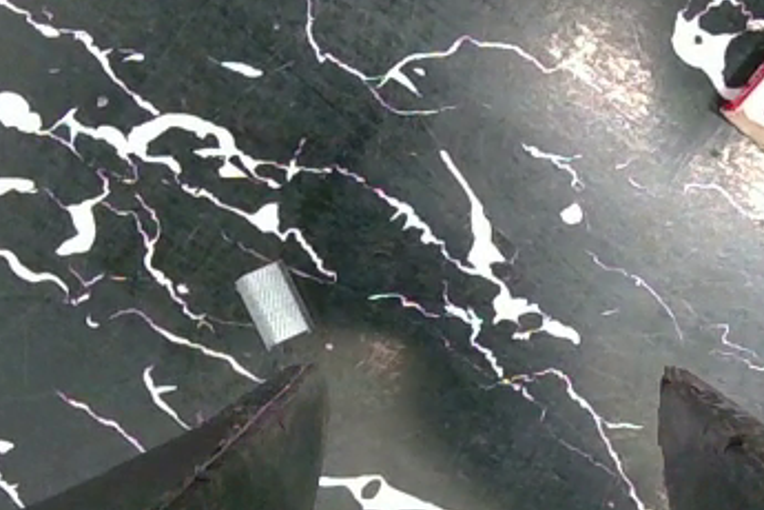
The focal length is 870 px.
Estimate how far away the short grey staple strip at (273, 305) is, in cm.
23.7
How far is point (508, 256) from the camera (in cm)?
23.8
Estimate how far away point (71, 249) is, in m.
0.23
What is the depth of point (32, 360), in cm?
23.8
